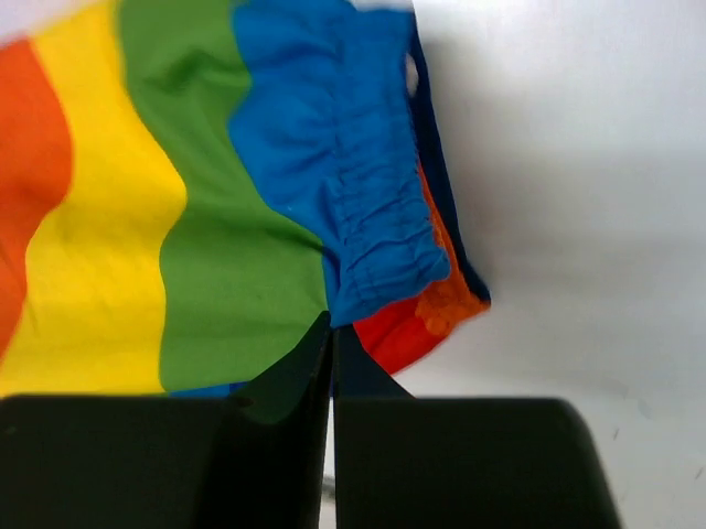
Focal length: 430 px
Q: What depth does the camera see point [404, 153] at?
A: 17.4 cm.
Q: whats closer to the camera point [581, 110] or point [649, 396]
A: Point [581, 110].
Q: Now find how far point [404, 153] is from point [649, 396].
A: 21.5 cm.
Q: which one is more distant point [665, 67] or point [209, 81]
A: Point [209, 81].
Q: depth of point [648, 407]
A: 25.9 cm.
